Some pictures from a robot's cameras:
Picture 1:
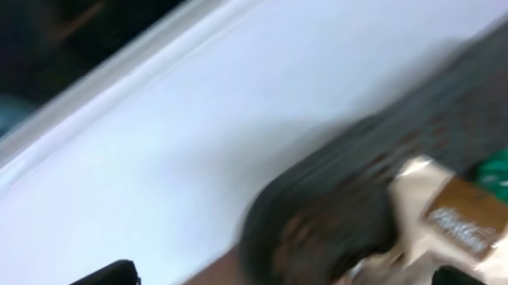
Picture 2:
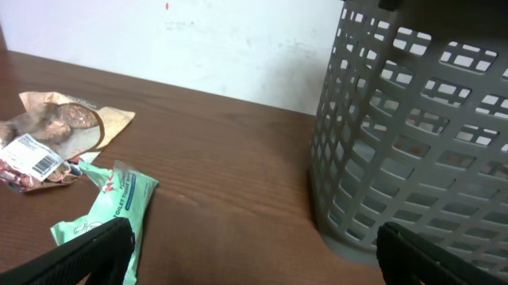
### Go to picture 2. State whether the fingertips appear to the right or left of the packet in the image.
right

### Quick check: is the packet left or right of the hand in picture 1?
right

